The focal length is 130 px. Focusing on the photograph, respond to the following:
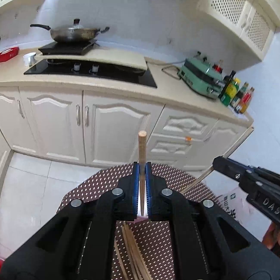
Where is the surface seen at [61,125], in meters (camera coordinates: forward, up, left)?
(0.668, 0.081, 0.456)

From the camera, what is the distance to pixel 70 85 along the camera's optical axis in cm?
48.9

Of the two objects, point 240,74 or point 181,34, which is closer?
point 181,34

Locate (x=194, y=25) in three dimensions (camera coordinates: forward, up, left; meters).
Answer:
(0.690, 0.898, -0.428)

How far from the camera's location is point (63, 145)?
807 millimetres

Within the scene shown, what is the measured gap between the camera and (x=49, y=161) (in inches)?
37.95

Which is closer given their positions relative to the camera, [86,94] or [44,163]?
[86,94]

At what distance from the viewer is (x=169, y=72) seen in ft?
2.947

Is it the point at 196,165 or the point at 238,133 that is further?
the point at 196,165

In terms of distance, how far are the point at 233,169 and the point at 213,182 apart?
1.297m

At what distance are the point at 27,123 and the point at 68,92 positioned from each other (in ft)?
1.378

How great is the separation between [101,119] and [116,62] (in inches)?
11.95

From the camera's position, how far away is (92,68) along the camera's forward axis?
54.9cm

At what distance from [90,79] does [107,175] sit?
42.7cm

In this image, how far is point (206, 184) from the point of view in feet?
4.096

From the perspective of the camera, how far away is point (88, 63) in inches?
22.03

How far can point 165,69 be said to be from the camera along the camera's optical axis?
91.5 centimetres
